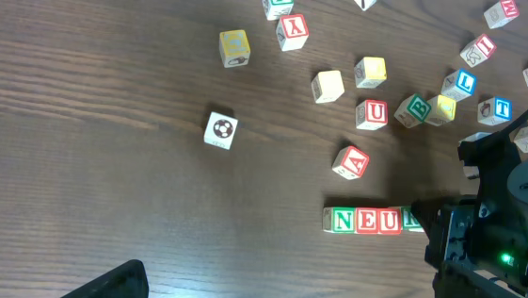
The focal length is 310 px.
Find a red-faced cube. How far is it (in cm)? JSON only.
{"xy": [371, 111], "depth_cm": 38.8}
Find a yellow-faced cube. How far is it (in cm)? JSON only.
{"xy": [234, 47], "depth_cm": 35.6}
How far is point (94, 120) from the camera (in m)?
0.336
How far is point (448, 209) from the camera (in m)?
0.273
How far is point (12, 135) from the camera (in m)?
0.315
